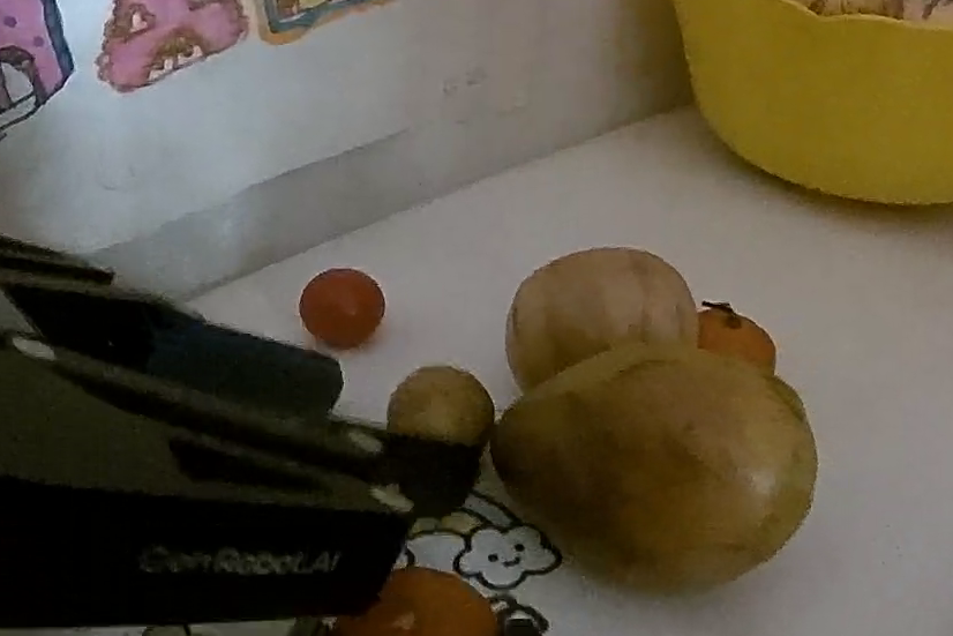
* **measured depth of the small tan round fruit seen at x=440, y=402:** 20.2 centimeters
* **the oval fruit seen at x=670, y=464 breadth:** 5.8 centimeters
